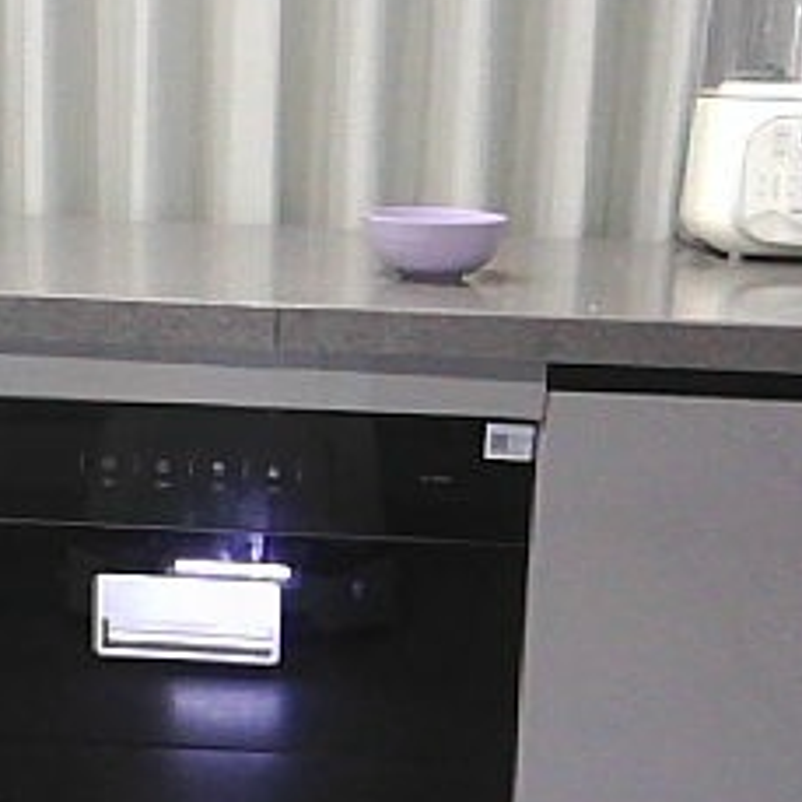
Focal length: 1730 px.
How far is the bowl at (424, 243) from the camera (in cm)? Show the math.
Actual size ≈ 10.9 cm
Opposite edges: (372, 243), (495, 243)
Size in pixels = 495 - 372 = 123 px
Distance = focal length × actual size / size in pixels = 1730 × 10.9 / 123 = 153.3 cm
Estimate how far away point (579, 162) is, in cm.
197.7
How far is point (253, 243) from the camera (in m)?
1.783
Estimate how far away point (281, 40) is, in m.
1.957
